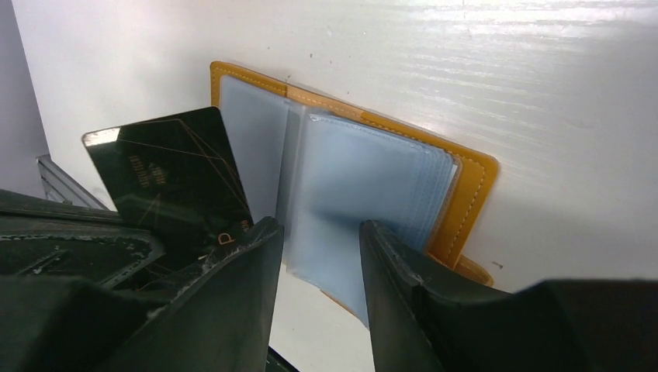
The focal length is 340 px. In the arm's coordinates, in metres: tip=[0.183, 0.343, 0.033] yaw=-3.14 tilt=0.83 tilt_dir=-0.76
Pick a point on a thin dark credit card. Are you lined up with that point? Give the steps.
Thin dark credit card: at (163, 158)
Where the gripper would land if lowered straight down: (339, 215)
Error right in the picture ≈ -0.054 m
Error up in the picture ≈ 0.030 m
Picture right, in the arm's axes = (cos(yaw), sin(yaw)) = (cos(-3.14), sin(-3.14)) = (-1.000, -0.002)
Picture up, in the arm's axes = (-sin(yaw), cos(yaw)) = (0.002, -1.000)
Move = error right · picture right + error up · picture up = -0.054 · (-1.000, -0.002) + 0.030 · (0.002, -1.000) = (0.054, -0.030) m
New position = tip + move = (0.183, 0.343) + (0.054, -0.030) = (0.237, 0.313) m
Distance to move = √(0.054² + (-0.030)²) = 0.062 m
Lined up (within 0.02 m)? 0.062 ≥ 0.02, so no
